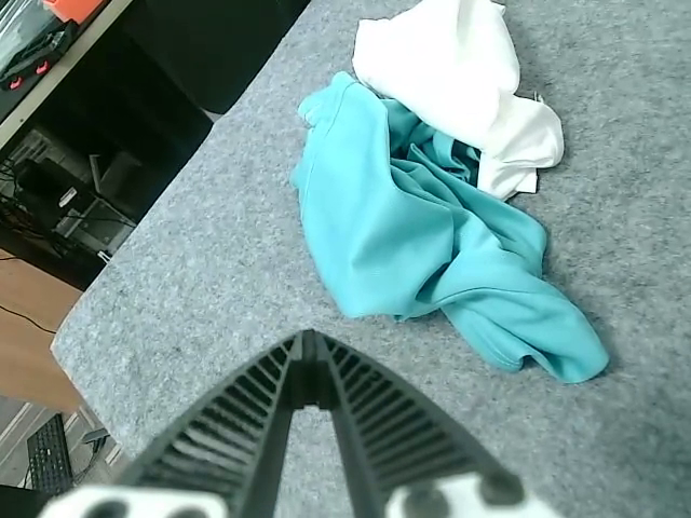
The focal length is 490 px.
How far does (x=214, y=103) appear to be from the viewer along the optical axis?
924 millimetres

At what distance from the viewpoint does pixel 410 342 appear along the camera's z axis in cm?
27.7

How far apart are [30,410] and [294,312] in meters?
1.691

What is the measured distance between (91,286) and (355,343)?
0.286 metres

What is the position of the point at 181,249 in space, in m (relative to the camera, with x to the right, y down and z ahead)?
(-0.138, -0.010, 0.414)

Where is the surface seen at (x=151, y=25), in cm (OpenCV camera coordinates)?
(-34.0, -41.7, 86.5)

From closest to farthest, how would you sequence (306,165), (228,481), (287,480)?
1. (228,481)
2. (287,480)
3. (306,165)

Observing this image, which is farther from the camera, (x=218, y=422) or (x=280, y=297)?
(x=280, y=297)

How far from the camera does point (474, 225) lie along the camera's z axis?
254 millimetres

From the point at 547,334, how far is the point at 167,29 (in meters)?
0.839

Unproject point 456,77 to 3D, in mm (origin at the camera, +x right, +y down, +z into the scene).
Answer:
(67, -110, 292)

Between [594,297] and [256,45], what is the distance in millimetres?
591

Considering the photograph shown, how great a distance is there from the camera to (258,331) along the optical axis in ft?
1.085

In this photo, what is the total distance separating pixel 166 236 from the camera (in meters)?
0.433

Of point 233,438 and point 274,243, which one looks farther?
point 274,243

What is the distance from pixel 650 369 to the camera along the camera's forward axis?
0.219 m

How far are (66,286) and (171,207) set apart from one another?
1.034m

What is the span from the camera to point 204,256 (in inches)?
15.59

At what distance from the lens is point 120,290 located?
1.391ft

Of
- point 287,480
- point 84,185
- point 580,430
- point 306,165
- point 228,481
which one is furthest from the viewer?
point 84,185

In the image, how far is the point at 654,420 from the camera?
20.9cm

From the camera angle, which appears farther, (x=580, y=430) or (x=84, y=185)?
(x=84, y=185)

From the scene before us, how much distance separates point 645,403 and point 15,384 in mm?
1540
